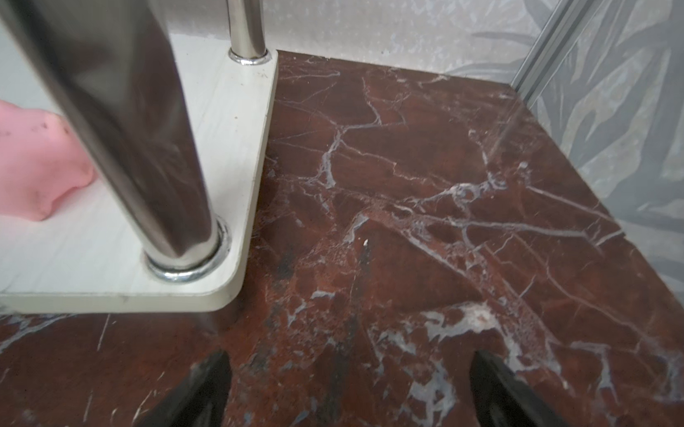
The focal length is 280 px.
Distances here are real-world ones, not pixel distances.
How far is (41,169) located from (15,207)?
0.01m

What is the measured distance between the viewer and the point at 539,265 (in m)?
0.21

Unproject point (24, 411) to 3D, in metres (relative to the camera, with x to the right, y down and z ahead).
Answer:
(-0.140, 0.081, 0.128)

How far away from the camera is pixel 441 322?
0.18m

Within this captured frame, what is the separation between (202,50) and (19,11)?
7.66 inches

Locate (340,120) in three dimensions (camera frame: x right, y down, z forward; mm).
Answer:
(-2, -93, 290)

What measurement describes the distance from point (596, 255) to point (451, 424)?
0.19 m

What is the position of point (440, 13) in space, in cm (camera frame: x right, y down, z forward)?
(13.6, -25.7, 37.0)

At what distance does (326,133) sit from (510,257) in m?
0.19

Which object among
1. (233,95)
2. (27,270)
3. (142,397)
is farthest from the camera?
(233,95)

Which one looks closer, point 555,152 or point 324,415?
point 324,415

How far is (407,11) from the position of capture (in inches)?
14.45

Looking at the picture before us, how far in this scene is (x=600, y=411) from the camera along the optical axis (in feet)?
0.53

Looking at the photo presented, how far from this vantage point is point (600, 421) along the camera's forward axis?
157mm

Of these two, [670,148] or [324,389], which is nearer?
[324,389]

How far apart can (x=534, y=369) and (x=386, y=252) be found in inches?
4.30

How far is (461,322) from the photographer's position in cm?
18.0

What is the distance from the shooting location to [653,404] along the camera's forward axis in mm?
167

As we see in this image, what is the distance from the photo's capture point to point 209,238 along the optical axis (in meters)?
0.10

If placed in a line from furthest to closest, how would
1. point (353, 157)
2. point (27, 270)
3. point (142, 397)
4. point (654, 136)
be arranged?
point (654, 136)
point (353, 157)
point (142, 397)
point (27, 270)

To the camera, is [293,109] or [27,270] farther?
[293,109]

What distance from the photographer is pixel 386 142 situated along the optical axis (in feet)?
0.92
